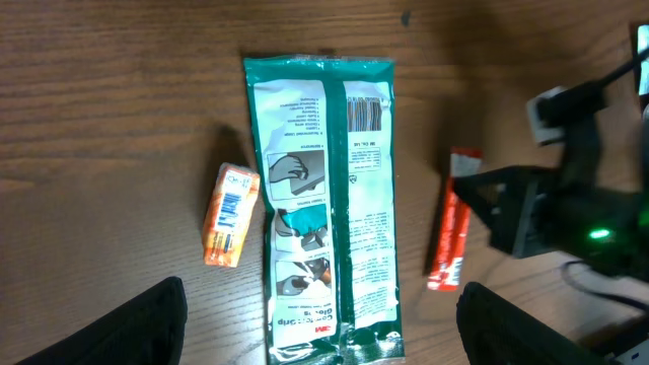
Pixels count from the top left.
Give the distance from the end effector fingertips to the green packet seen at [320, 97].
8.5 inches
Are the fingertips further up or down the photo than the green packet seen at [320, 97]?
down
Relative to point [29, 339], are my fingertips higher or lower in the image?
higher
